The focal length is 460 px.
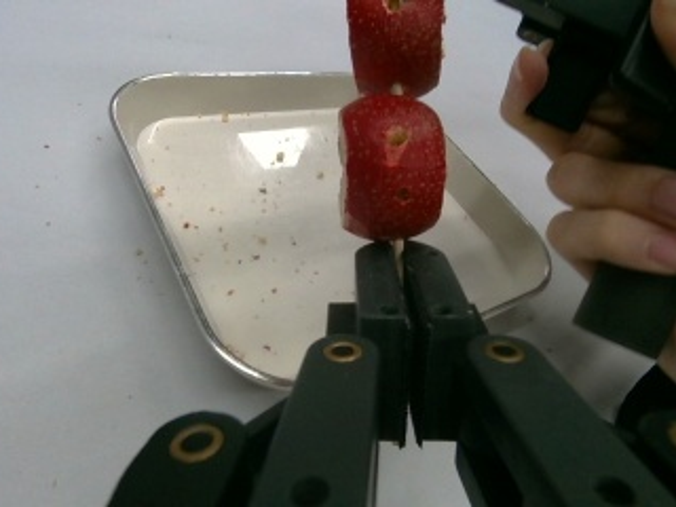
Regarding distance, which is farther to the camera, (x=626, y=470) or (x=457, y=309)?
(x=457, y=309)

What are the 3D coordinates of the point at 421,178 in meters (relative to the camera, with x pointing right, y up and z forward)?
(0.016, 0.014, 0.085)

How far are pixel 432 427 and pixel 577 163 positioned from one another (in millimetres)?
96

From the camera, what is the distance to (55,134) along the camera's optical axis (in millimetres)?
179

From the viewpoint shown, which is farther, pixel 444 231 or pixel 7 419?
pixel 444 231

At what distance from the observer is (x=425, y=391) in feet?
0.245

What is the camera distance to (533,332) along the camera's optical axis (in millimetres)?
187

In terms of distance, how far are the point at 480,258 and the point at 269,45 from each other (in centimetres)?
18.2

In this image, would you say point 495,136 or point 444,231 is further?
point 495,136

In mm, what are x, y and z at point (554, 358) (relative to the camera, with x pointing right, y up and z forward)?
(87, -42, 181)

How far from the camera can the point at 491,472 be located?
6.5 centimetres

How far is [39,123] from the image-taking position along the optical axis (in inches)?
7.07

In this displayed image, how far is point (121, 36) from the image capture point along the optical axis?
0.773ft

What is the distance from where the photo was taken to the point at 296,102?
0.763ft

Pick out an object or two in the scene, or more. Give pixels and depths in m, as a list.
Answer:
- tray (176, 96): 0.198 m

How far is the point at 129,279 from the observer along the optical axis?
0.147 meters

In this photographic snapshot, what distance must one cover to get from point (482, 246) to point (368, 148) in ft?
0.464

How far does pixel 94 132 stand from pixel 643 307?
0.667ft
